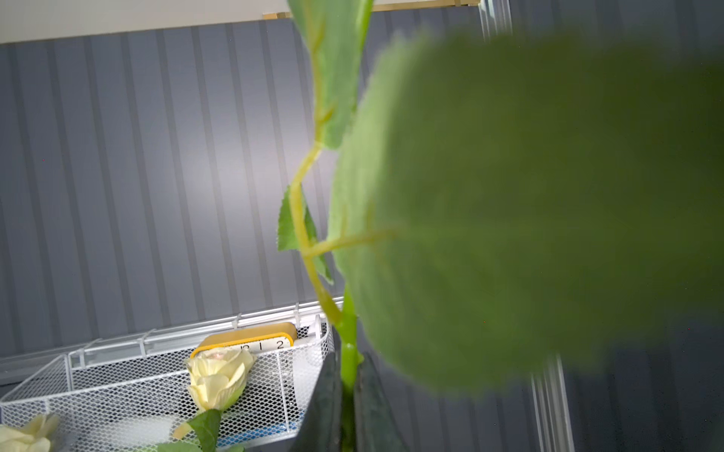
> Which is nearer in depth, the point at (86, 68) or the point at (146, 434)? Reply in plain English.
When the point at (86, 68) and the point at (146, 434) are compared by distance to the camera, the closer is the point at (146, 434).
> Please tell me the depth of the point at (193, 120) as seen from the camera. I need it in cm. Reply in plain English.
The point at (193, 120) lies at roughly 42.4 cm from the camera.
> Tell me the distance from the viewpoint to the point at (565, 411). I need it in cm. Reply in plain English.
The distance from the camera to the point at (565, 411) is 44.2 cm.
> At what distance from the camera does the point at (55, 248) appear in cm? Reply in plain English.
The distance from the camera to the point at (55, 248) is 40.4 cm.
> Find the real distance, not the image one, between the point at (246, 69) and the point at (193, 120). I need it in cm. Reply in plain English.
The 3D distance between the point at (246, 69) and the point at (193, 120) comes to 12.0 cm.
